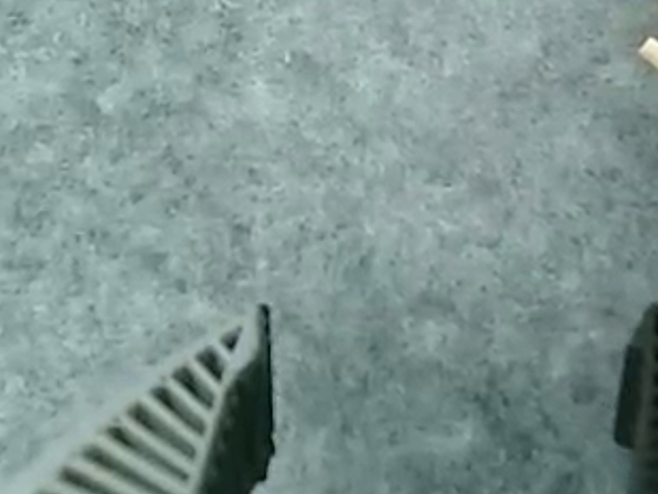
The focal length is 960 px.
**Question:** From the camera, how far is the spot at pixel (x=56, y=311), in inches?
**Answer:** 6.2 in.

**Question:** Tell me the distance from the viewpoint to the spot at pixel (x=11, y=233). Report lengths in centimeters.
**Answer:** 15.9 cm.

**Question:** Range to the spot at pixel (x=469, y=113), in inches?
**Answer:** 6.2 in.

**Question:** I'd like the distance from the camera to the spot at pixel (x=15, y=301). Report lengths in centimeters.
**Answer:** 15.7 cm.

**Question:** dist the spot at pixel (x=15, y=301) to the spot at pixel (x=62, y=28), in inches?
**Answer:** 1.8 in.

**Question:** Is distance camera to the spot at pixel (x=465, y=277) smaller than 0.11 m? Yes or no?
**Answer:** No.

